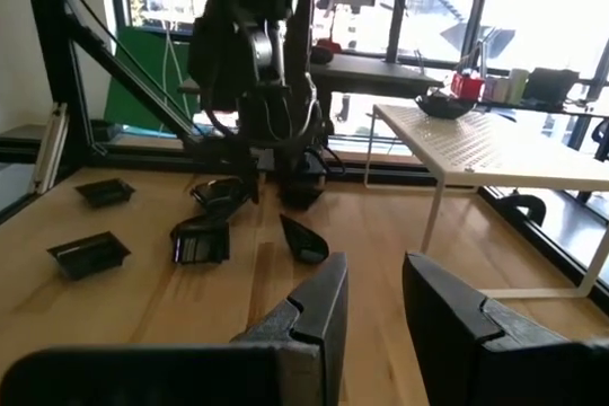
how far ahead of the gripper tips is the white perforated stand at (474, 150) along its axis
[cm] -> 32.0
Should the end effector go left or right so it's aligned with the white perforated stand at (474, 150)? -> right
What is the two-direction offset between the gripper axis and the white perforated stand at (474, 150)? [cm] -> right by 13.7, down by 3.5
